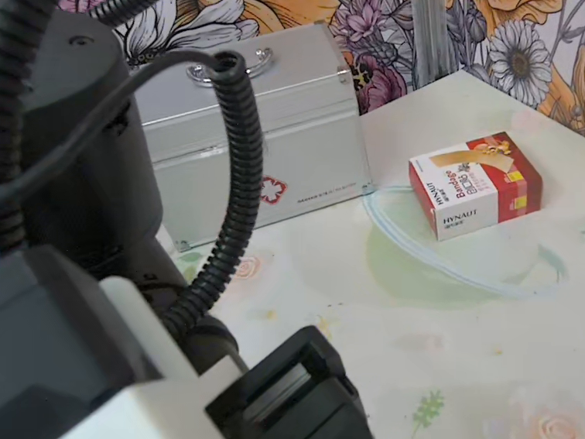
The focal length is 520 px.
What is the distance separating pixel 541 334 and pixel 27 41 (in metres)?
0.463

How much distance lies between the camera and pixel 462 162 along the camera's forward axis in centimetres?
59.5

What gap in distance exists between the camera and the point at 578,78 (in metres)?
0.609

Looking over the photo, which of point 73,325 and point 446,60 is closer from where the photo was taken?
point 73,325

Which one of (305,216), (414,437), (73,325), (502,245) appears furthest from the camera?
(305,216)

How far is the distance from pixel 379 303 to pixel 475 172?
0.185 meters

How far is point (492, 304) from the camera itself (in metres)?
0.494

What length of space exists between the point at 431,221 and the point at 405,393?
0.201m

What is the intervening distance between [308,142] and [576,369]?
37.0 centimetres

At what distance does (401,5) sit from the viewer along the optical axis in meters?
0.819

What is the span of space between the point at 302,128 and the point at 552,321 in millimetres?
337

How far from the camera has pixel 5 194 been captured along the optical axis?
116 millimetres

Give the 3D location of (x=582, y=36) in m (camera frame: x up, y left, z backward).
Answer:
(0.213, -0.359, -0.579)

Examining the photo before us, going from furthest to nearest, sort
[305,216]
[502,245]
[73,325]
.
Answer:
1. [305,216]
2. [502,245]
3. [73,325]

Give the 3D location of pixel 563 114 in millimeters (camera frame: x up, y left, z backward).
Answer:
(137, -380, -660)

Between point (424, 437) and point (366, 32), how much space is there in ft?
1.966

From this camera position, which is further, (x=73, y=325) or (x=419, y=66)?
(x=419, y=66)

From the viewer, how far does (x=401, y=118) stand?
775 millimetres

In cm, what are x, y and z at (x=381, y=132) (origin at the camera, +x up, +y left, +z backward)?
(11.9, -13.8, -76.1)

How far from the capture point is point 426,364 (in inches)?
18.53

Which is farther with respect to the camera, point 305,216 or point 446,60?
point 446,60

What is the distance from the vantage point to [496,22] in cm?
71.2

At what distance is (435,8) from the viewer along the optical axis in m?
0.814
